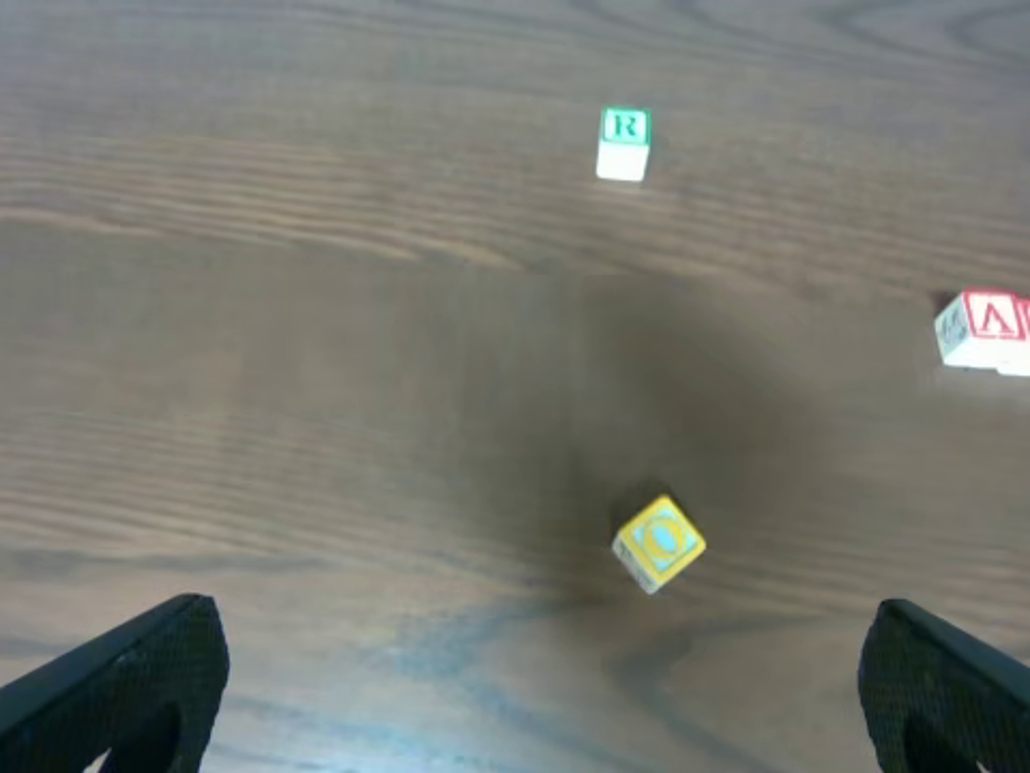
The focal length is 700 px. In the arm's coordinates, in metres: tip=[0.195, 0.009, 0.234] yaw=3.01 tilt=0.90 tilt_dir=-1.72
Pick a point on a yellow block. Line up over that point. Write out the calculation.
Yellow block: at (657, 544)
Spot straight below the gripper: (520, 693)
Offset right in the picture ≈ 0.060 m
Offset up in the picture ≈ 0.062 m
Picture right, in the arm's axes = (cos(yaw), sin(yaw)) = (cos(3.01), sin(3.01)) = (-0.991, 0.131)
Picture up, in the arm's axes = (-sin(yaw), cos(yaw)) = (-0.131, -0.991)
Move = offset right × picture right + offset up × picture up = 0.060 × (-0.991, 0.131) + 0.062 × (-0.131, -0.991) = (-0.068, -0.054) m
Goal = tip + move = (0.195, 0.009) + (-0.068, -0.054) = (0.127, -0.045) m
Distance to move = √((-0.068)² + (-0.054)²) = 0.087 m
Lined up to begin with (within 0.02 m)? 0.087 ≥ 0.02, so no
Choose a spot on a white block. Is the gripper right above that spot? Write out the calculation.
White block: at (625, 125)
Spot straight below the gripper: (520, 693)
Offset right in the picture ≈ 0.056 m
Offset up in the picture ≈ 0.313 m
Picture right, in the arm's axes = (cos(yaw), sin(yaw)) = (cos(3.01), sin(3.01)) = (-0.991, 0.131)
Picture up, in the arm's axes = (-sin(yaw), cos(yaw)) = (-0.131, -0.991)
Move = offset right × picture right + offset up × picture up = 0.056 × (-0.991, 0.131) + 0.313 × (-0.131, -0.991) = (-0.096, -0.303) m
Goal = tip + move = (0.195, 0.009) + (-0.096, -0.303) = (0.099, -0.294) m
Distance to move = √((-0.096)² + (-0.303)²) = 0.318 m
Lined up (within 0.02 m)? 0.318 ≥ 0.02, so no
